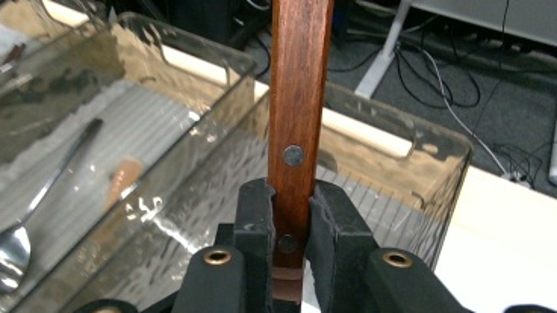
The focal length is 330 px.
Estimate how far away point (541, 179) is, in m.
1.165
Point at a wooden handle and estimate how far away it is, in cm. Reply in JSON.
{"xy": [301, 21], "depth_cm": 7.5}
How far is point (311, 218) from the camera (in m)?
0.089
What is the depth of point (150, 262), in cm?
22.0
